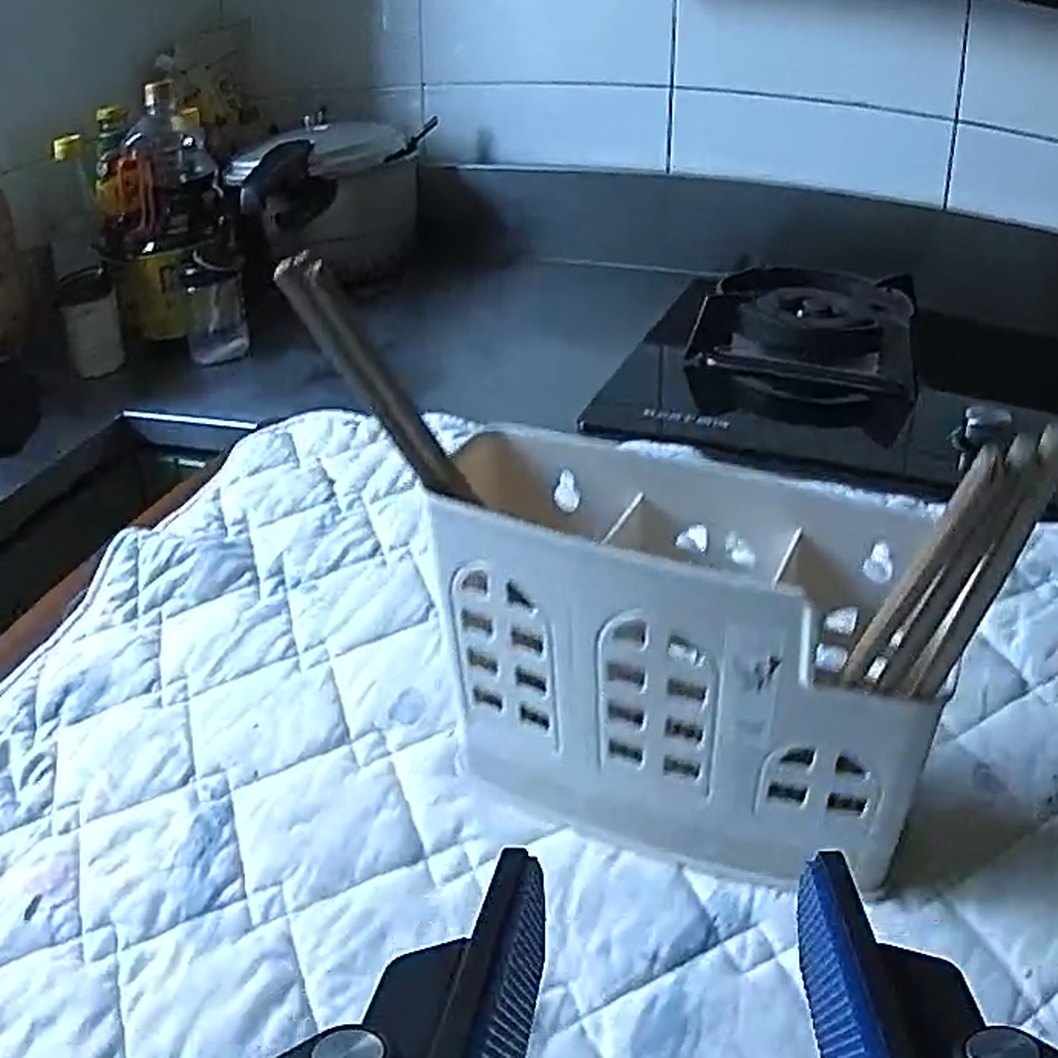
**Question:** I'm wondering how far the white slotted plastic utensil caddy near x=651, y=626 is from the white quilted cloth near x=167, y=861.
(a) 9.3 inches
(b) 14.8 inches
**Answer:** (a) 9.3 inches

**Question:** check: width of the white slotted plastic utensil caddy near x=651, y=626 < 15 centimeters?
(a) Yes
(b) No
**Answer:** (b) No

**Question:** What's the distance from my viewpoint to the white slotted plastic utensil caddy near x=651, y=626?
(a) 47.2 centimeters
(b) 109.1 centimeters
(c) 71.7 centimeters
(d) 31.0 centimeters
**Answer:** (d) 31.0 centimeters

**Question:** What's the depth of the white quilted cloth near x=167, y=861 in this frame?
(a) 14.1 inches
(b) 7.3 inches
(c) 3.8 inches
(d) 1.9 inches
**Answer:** (a) 14.1 inches

